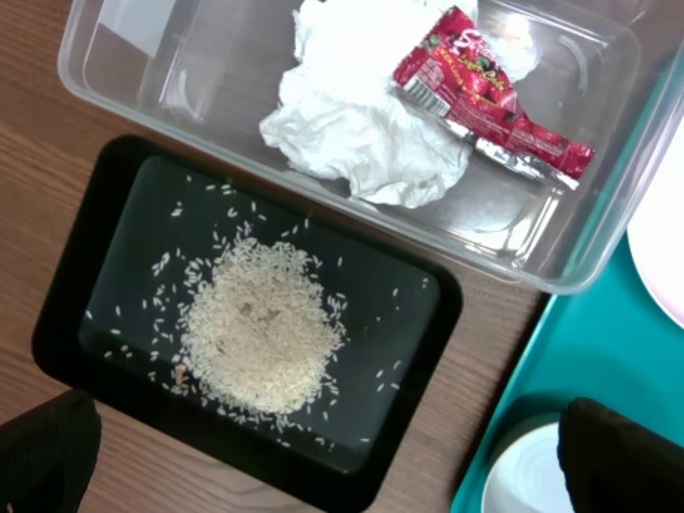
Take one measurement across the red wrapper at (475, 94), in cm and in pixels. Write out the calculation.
True span ≈ 12.7 cm
Edges: (423, 42), (566, 185)
Span in pixels = √((566 - 423)² + (185 - 42)²) = 202 px
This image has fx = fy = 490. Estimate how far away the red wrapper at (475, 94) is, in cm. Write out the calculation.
Depth = focal length × true span / span in pixels = 490 × 12.7 / 202 = 30.8 cm
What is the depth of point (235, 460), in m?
0.356
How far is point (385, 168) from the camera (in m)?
0.329
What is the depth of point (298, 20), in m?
0.326
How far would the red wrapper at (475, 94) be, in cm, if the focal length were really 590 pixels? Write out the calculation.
Depth = focal length × true span / span in pixels = 590 × 12.7 / 202 = 37.1 cm
